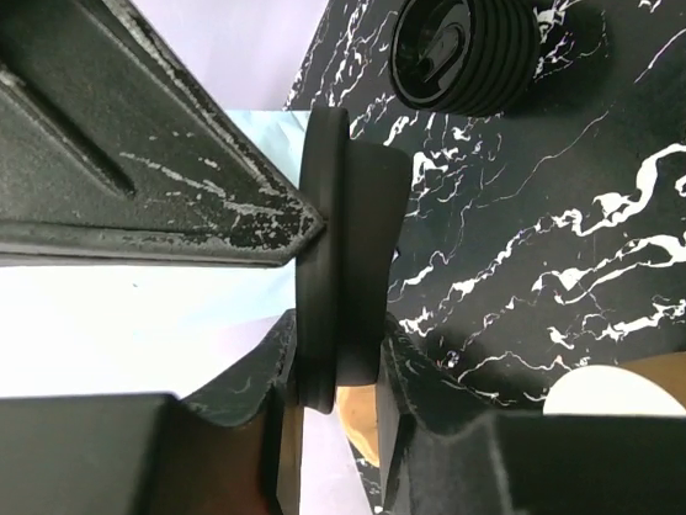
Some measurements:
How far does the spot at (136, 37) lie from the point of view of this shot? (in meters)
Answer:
Maybe 0.085 meters.
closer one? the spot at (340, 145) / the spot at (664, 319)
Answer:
It looks like the spot at (340, 145) is nearer.
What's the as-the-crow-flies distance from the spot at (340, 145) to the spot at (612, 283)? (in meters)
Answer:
About 0.282 meters apart.
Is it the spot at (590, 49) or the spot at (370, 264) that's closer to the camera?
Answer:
That's the spot at (370, 264).
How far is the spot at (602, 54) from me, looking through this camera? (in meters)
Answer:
Its depth is about 0.306 meters.
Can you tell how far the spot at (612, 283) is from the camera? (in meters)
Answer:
Looks like 0.319 meters.
